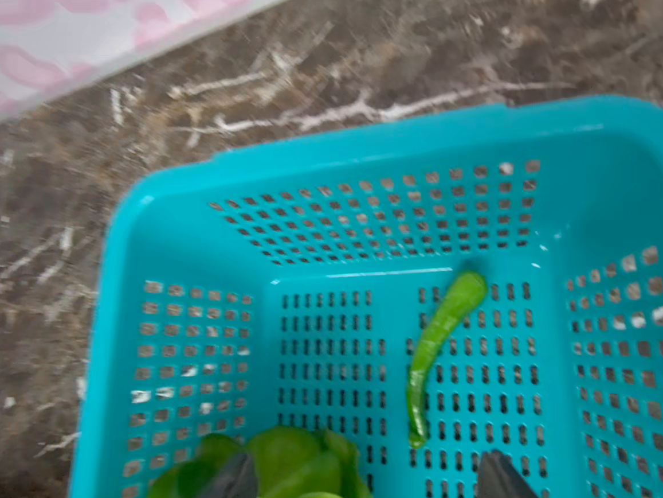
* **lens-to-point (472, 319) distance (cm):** 23.1
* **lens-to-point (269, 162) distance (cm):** 18.6
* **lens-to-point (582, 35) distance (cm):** 24.5
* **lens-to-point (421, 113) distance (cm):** 27.6
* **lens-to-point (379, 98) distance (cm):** 29.2
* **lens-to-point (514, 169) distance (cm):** 16.0
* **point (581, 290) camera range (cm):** 18.6
